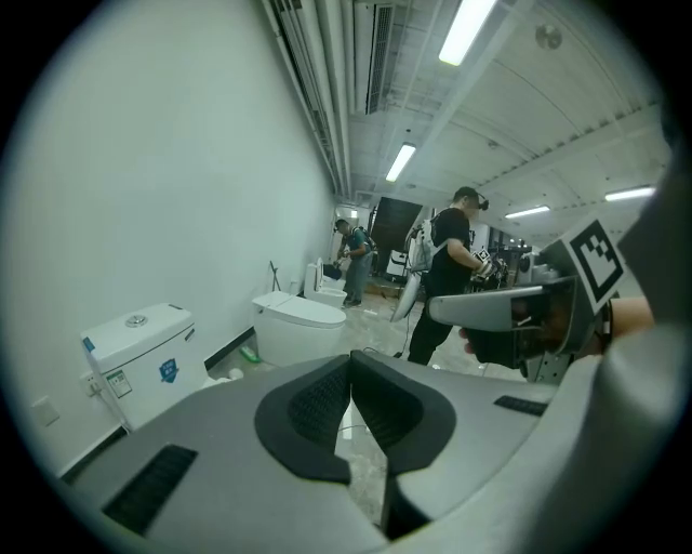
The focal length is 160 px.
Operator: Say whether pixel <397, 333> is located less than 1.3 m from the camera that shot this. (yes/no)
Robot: No
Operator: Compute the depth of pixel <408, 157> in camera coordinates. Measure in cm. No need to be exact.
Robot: I'd say 198 cm.
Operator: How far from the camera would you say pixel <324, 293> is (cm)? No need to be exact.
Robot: Approximately 204 cm.
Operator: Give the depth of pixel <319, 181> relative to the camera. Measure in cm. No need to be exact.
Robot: Maybe 263 cm.
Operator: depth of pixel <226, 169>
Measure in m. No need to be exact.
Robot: 0.76 m.
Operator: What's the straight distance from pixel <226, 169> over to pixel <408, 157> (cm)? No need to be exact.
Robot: Approximately 227 cm.
